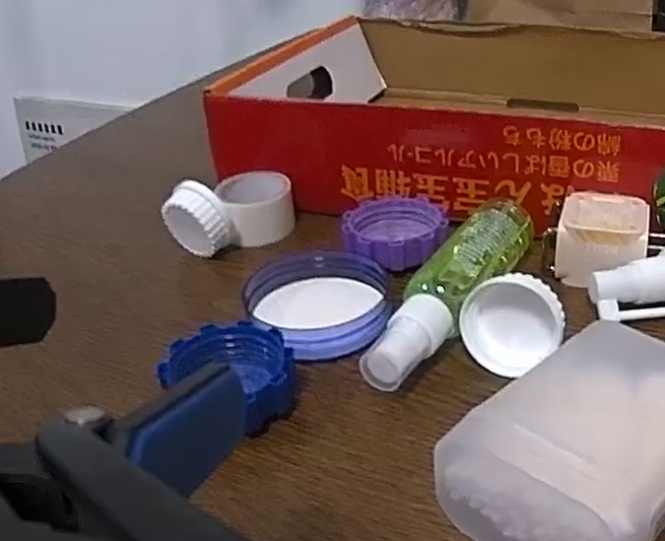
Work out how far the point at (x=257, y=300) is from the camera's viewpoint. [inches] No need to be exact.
14

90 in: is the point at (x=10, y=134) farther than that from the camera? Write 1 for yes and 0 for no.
0

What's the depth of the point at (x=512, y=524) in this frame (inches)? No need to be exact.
8

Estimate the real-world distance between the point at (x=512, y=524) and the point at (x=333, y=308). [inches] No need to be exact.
7

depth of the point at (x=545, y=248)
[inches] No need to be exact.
15

